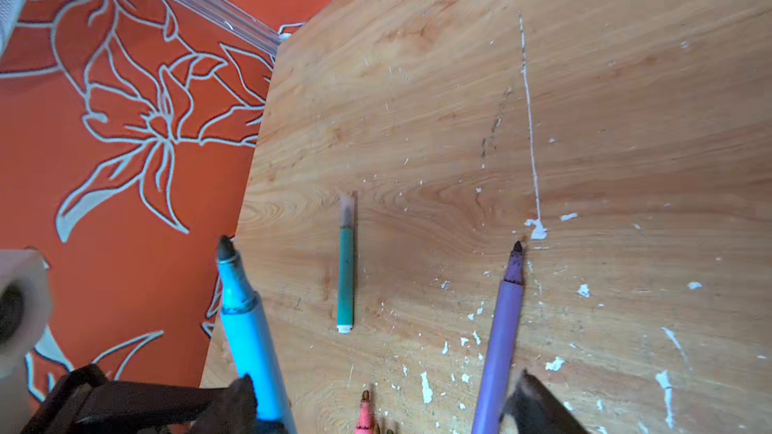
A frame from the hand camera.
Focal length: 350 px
Q1. If the photo were cut vertically halfway between the blue pen at (245,321) and the pink marker pen at (363,432), would the blue pen at (245,321) be on the left or right piece?
A1. left

Q2. With pixel rows counted downward from the top edge, which has the larger row number, the fat purple marker pen at (513,291) or the pink marker pen at (363,432)?
A2. the pink marker pen

Q3. If the pink marker pen at (363,432) tows the blue pen at (245,321) behind it, which way is the pair heading in the image, right or left?
A3. right

Q4. Suppose the green marker pen at (346,267) gets packed so it sits right over the fat purple marker pen at (513,291). In the photo, does the green marker pen at (346,267) move left or right?
A4. right

Q5. Pulled directly away from the camera, would the blue pen at (245,321) lead the way ahead of the green marker pen at (346,267)?
A5. no

Q6. If the camera may only move in a straight line, which of the blue pen at (245,321) or the pink marker pen at (363,432) is the shorter trip to bump?
A6. the blue pen

